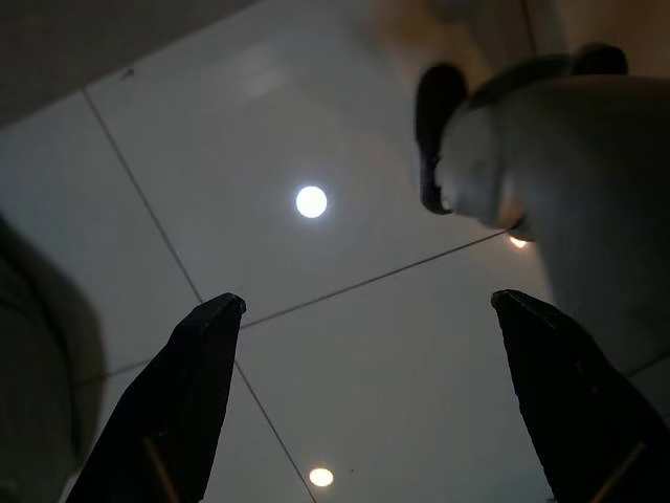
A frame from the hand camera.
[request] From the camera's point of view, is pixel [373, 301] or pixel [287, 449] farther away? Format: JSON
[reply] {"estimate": "pixel [287, 449]"}
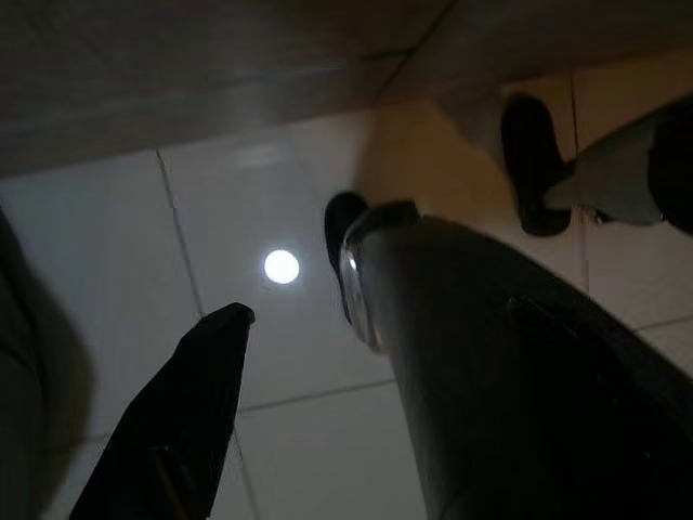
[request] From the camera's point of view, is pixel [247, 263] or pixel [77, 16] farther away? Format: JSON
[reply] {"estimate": "pixel [247, 263]"}
